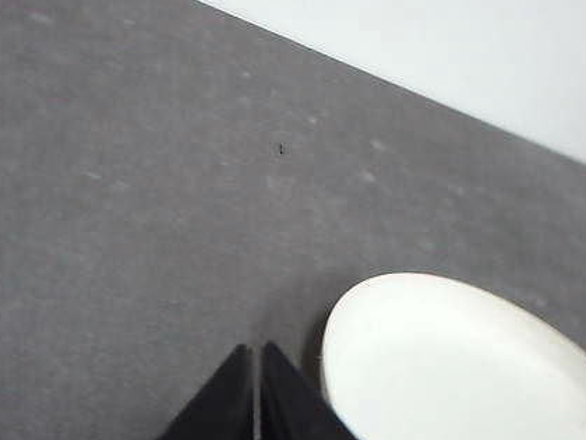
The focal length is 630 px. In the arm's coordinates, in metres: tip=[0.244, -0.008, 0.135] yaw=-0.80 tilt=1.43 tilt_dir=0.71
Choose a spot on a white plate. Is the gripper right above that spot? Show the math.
White plate: at (484, 421)
Spot straight below the gripper: below the picture
Error right in the picture ≈ 0.167 m
Error up in the picture ≈ 0.135 m
Picture right, in the arm's axes = (cos(yaw), sin(yaw)) = (cos(-0.80), sin(-0.80)) = (0.697, -0.717)
Picture up, in the arm's axes = (-sin(yaw), cos(yaw)) = (0.717, 0.697)
Move = error right × picture right + error up × picture up = 0.167 × (0.697, -0.717) + 0.135 × (0.717, 0.697) = (0.213, -0.026) m
Goal = tip + move = (0.244, -0.008) + (0.213, -0.026) = (0.457, -0.034) m
Distance to move = √(0.213² + (-0.026)²) = 0.215 m
Lined up (within 0.02 m)? 0.215 ≥ 0.02, so no
